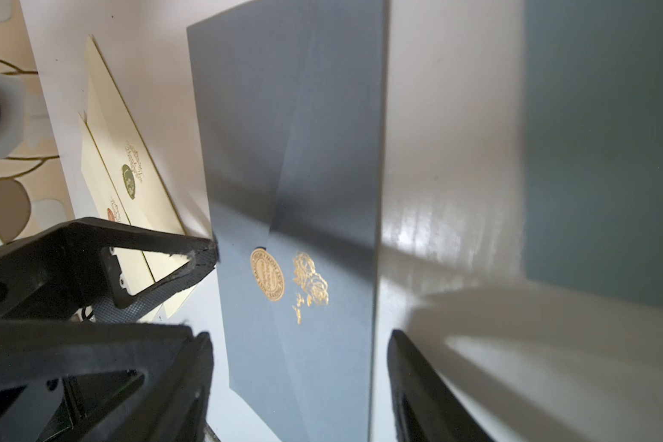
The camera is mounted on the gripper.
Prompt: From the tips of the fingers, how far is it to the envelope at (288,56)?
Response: The distance from the fingertips to the envelope at (288,56) is 94 mm.

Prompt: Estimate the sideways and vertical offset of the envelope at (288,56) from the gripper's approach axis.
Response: Aligning the claw with the envelope at (288,56) in the gripper frame takes 4 mm left and 81 mm up.

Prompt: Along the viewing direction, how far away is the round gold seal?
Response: From where the picture was taken, the round gold seal is about 144 mm away.

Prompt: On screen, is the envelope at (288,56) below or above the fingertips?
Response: In the shot, the envelope at (288,56) is above the fingertips.

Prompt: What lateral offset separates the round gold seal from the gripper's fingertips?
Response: The arm's lateral step to align the jaws with the round gold seal is 15 mm left.

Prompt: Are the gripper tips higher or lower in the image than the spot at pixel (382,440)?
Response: The gripper tips are higher in the image.

